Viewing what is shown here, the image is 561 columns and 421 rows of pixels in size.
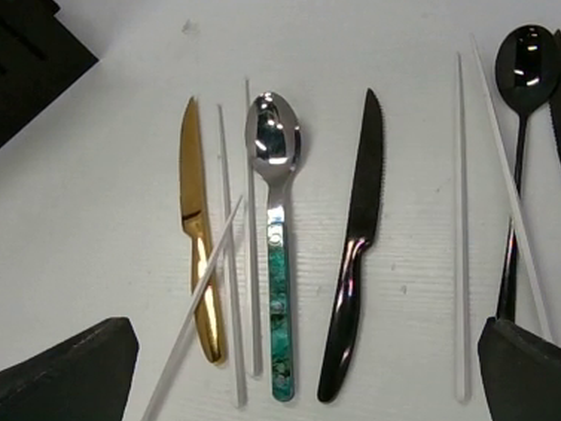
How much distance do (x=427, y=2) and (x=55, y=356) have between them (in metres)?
0.39

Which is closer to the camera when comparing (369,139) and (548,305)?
(548,305)

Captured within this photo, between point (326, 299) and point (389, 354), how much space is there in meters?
0.05

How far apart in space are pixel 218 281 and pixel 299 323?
0.07 meters

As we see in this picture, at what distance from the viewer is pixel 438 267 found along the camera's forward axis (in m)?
0.34

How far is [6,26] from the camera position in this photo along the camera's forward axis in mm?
476

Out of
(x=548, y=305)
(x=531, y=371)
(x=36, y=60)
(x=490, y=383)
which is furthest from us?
(x=36, y=60)

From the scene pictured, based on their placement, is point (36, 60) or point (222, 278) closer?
point (222, 278)

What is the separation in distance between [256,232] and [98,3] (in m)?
0.31

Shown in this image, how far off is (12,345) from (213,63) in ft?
0.89

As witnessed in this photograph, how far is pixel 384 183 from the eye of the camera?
1.253ft

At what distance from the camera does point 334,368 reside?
0.34 meters

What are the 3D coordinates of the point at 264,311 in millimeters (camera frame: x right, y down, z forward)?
(-10, 66, 377)

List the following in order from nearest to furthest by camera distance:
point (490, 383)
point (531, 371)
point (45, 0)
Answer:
point (531, 371)
point (490, 383)
point (45, 0)

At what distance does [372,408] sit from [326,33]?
0.28 metres

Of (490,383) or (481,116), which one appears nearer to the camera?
(490,383)

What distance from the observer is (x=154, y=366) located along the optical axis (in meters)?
0.39

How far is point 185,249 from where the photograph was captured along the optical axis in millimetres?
420

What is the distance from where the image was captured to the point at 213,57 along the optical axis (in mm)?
488

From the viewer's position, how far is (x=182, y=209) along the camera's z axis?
0.43m

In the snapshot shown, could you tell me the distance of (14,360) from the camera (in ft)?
1.43

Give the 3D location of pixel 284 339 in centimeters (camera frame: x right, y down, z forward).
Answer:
(0.3, 7.9, 35.3)

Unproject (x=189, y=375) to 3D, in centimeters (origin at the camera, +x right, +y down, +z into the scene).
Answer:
(-5.9, 10.8, 37.8)
